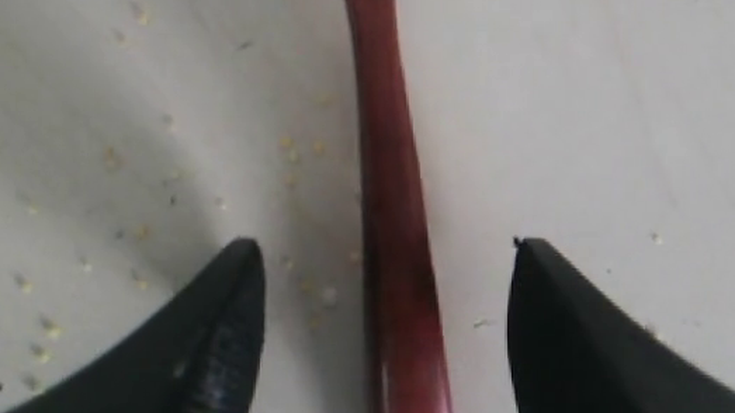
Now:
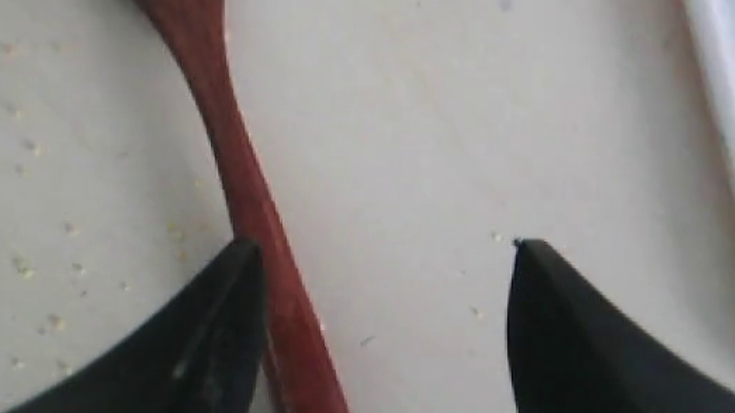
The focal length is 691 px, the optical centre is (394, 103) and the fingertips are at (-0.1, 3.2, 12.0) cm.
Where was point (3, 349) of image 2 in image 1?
[72, 247]
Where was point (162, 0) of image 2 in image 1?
out of view
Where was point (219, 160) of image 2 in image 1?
[361, 84]
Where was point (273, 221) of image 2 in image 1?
[411, 170]
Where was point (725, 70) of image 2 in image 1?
out of view
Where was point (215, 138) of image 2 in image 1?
[363, 56]
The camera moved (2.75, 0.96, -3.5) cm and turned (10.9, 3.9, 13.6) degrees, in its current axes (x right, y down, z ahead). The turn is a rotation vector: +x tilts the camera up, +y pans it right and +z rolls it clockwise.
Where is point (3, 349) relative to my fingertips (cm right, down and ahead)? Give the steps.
Same point in image 1: (72, 247)
Lens distortion: small
With the camera's turn undone = (72, 247) rotated by (-10.9, -3.9, -13.6) degrees = (52, 486)
Shift in y = 486 - 349 = 137 px
Pixels from centre = 486 - 103 = 383 px
Depth = (focal length · move down - pixels from centre · move ahead) / shift = (691 · 0.96 - 383 · (-3.5)) / 137 = (663.36 - (-1340.5)) / 137 = 2003.86 / 137 = 14.6 cm
Right of the camera = (x - centre x) · depth / focal length = (3 - 394) · 14.6 / 691 = -8.3 cm
Down from the camera = (y - centre y) · depth / focal length = (349 - 103) · 14.6 / 691 = 5.2 cm
Offset = (right, down, depth) - fingertips = (-8.3, 5.2, 14.6) - (-0.1, 3.2, 12.0) = (-8.2, 2.0, 2.6) cm
Between the fingers? no
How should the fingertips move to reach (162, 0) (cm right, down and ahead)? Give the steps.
Same point in image 1: out of view, so can't triangulate
Depth by eye ≈ 15.9 cm
Right of the camera = (x - centre x) · depth / focal length = (162 - 394) · 15.9 / 691 = -5.3 cm
Down from the camera = (y - centre y) · depth / focal length = (0 - 103) · 15.9 / 691 = -2.4 cm
Offset = (right, down, depth) - fingertips = (-5.3, -2.4, 15.9) - (-0.1, 3.2, 12.0) = (-5.2, -5.6, 3.9) cm
Between the fingers? no
